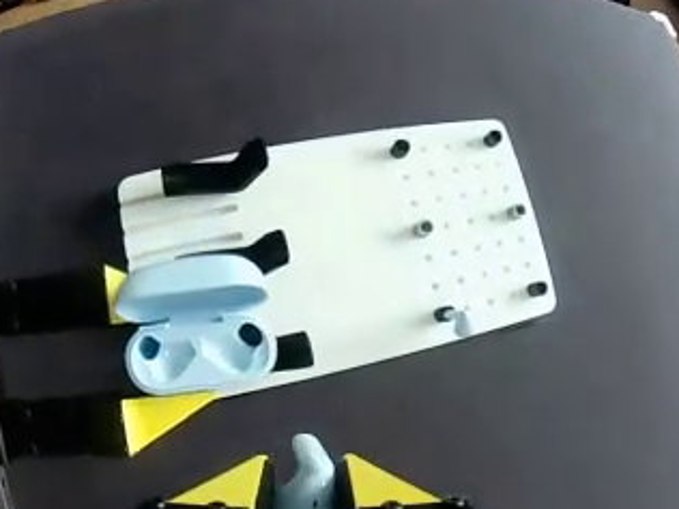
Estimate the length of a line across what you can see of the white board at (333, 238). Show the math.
Physical size ≈ 15.8 cm
Edges: (313, 140), (360, 365)
Size in the image = √((360 - 313)² + (365 - 140)²) = 230 px
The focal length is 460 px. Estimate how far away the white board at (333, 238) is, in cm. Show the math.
Distance = focal length · physical size / size in the image = 460 · 15.8 / 230 = 31.6 cm
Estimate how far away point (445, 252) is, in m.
0.309
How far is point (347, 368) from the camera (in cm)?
29.6
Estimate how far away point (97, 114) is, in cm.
29.4
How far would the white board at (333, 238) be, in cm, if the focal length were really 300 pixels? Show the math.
Distance = focal length · physical size / size in the image = 300 · 15.8 / 230 = 20.6 cm
